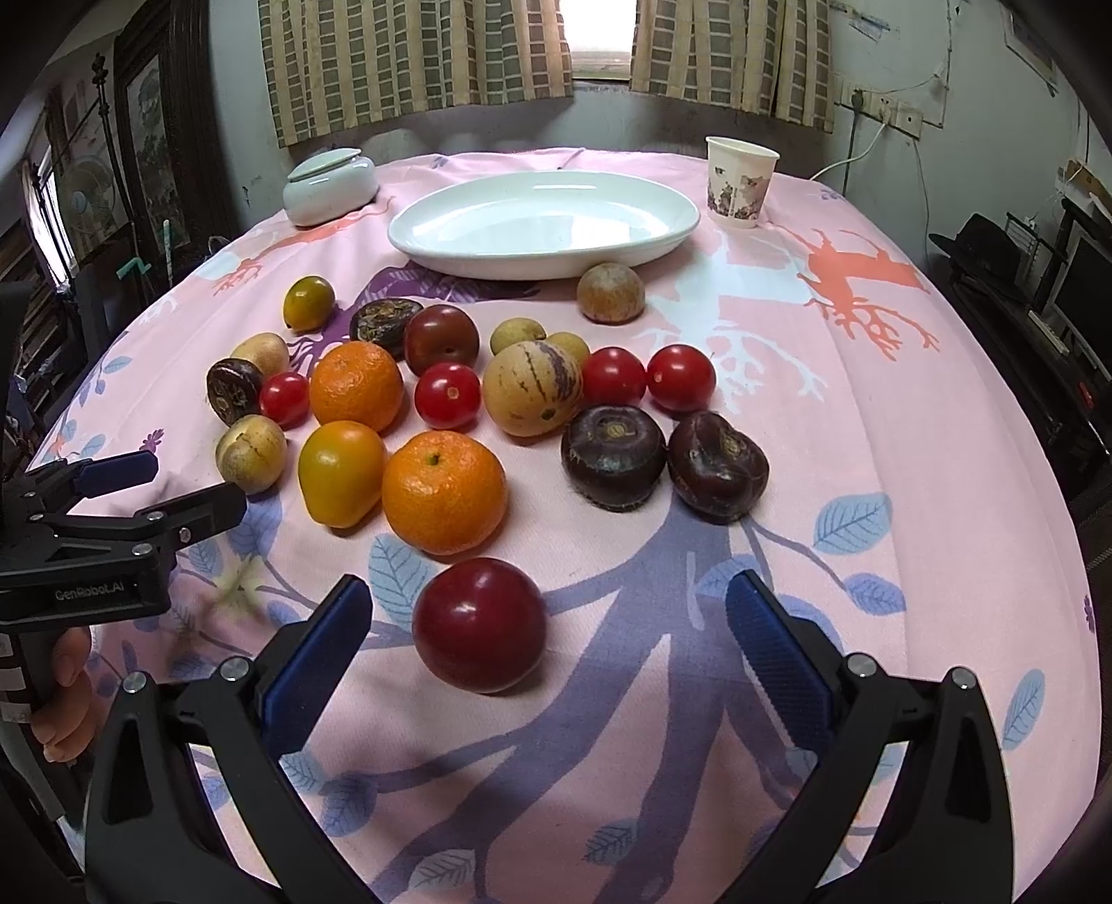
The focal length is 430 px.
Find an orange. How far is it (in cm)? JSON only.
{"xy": [442, 485], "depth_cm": 13.2}
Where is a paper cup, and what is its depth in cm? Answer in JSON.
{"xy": [739, 167], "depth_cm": 29.2}
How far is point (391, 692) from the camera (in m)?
0.117
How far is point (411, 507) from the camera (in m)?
0.132
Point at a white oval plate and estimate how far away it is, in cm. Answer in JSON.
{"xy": [527, 227], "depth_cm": 33.9}
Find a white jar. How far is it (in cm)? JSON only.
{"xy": [333, 183], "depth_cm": 41.0}
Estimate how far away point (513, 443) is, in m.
0.185
